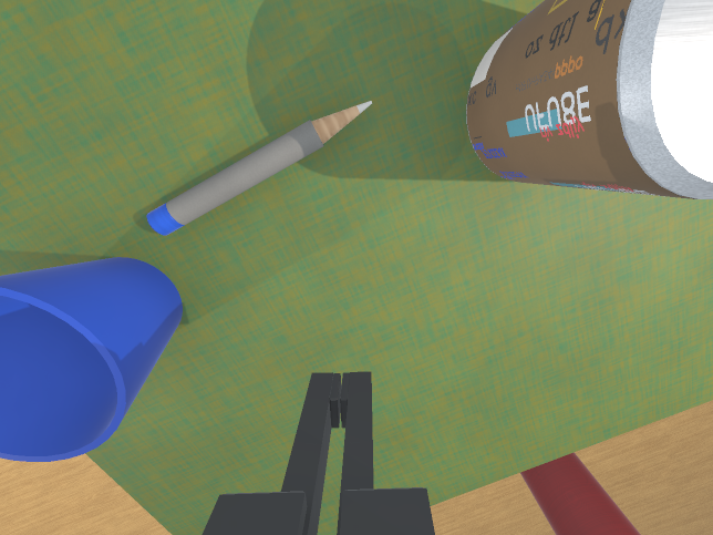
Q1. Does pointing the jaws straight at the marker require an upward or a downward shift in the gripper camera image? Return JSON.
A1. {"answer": "up"}

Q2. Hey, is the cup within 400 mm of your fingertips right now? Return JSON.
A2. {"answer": true}

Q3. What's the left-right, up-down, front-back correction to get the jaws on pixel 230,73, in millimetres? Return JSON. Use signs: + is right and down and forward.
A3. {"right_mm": -54, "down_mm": -111, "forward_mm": 91}

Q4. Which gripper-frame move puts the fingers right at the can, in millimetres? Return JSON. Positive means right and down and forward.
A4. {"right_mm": 72, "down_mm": -87, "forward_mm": -9}

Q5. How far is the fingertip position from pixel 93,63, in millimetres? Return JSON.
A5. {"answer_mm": 183}

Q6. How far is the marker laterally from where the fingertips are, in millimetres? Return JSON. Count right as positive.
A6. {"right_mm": -47}

